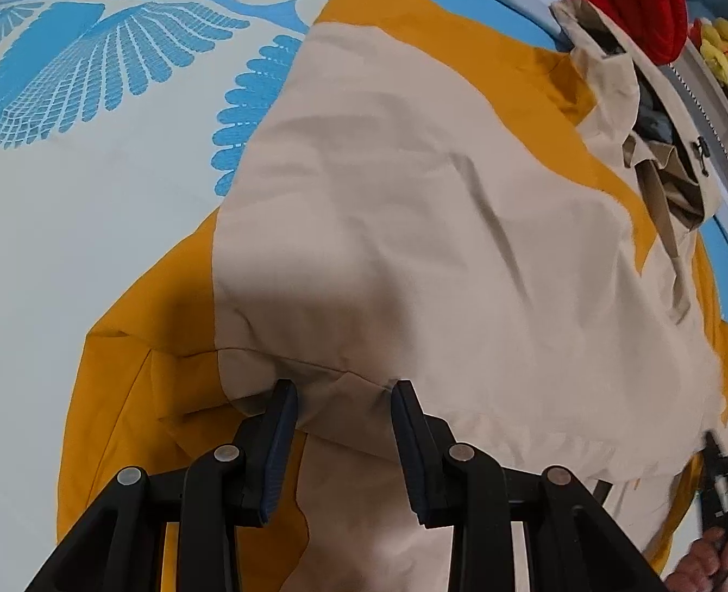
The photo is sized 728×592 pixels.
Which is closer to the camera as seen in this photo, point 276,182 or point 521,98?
point 276,182

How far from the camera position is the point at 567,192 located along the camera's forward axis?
0.500 ft

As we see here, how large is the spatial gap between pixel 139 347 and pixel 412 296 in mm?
107

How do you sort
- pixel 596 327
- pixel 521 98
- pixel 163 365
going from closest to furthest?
pixel 163 365
pixel 596 327
pixel 521 98

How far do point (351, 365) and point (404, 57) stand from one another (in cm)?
16.1

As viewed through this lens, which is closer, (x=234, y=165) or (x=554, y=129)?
(x=234, y=165)

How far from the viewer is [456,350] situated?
0.128m

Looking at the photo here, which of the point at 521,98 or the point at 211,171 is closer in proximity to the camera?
the point at 211,171

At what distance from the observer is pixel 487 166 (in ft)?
0.464

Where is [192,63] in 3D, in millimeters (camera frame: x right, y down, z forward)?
(-96, -135, 140)

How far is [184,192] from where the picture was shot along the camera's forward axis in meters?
0.132

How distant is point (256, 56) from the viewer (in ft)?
0.496

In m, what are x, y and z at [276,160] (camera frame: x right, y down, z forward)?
(-0.037, -0.059, 0.133)

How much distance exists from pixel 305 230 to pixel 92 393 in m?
0.110

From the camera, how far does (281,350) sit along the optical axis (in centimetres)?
11.9

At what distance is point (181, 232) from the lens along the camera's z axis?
12.9 cm

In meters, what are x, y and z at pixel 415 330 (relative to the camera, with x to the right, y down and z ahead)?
(0.019, 0.013, 0.122)

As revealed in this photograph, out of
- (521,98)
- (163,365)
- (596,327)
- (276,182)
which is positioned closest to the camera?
(163,365)

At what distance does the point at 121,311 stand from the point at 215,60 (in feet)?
0.486

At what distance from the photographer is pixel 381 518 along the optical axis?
0.121 metres

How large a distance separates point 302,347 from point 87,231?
118 millimetres

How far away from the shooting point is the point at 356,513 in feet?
0.395

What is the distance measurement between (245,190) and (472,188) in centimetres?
9.7
